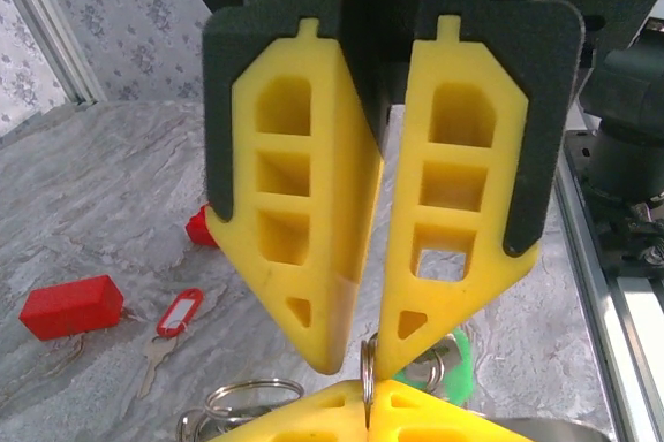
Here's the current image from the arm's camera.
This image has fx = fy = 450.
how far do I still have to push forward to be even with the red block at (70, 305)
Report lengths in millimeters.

205 millimeters.

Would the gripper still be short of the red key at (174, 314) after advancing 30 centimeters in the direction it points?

No.

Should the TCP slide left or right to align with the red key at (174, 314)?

Left.

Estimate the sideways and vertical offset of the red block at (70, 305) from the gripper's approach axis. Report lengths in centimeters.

21.6 centimeters to the left, then 11.7 centimeters down.

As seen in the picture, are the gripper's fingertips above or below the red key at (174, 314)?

Below.

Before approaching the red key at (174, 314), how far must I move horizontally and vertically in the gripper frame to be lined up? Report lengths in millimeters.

146 millimeters to the left, then 133 millimeters down.

